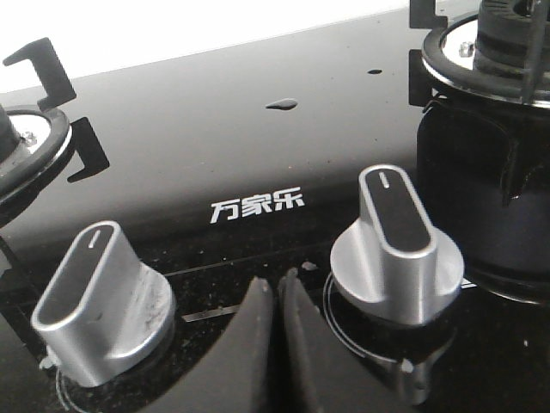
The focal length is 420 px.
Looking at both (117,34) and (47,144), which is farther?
(117,34)

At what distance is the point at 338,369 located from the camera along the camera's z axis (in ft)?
0.239

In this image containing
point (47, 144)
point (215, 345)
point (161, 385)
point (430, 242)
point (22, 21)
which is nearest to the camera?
point (215, 345)

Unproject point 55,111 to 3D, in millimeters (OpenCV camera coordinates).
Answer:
(-170, -60, 329)

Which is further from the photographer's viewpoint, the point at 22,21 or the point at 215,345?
the point at 22,21

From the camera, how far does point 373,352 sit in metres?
0.136

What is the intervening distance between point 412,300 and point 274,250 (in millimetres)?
72

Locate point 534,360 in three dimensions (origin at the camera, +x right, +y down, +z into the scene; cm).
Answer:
(7.7, 5.1, 12.7)

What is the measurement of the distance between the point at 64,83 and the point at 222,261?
0.239 meters

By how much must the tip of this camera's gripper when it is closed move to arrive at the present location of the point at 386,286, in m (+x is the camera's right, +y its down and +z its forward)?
(0.032, -0.005, 0.005)

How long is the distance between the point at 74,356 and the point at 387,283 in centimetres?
9.1

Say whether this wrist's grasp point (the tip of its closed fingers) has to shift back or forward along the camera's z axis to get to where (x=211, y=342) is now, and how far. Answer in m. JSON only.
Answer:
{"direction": "forward", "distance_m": 0.032}

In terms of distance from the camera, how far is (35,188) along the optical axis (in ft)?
0.854

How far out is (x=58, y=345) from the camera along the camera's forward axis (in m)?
0.118

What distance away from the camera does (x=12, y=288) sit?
19.2cm

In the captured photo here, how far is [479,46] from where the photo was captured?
0.281 m

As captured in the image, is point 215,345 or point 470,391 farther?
point 470,391

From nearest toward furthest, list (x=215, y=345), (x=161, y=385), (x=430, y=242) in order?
1. (x=215, y=345)
2. (x=430, y=242)
3. (x=161, y=385)

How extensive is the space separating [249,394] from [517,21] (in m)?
0.272

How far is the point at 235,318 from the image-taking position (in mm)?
89

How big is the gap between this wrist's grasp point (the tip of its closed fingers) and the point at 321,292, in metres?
0.046

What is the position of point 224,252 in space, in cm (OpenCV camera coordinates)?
(-2.2, 2.8, 18.5)

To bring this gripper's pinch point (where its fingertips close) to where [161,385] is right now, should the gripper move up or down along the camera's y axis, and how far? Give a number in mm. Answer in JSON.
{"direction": "down", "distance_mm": 31}

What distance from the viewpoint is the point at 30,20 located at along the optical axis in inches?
18.63

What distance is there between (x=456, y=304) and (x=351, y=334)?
0.123 ft

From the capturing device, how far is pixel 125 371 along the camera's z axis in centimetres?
13.5

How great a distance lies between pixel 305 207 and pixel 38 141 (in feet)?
0.682
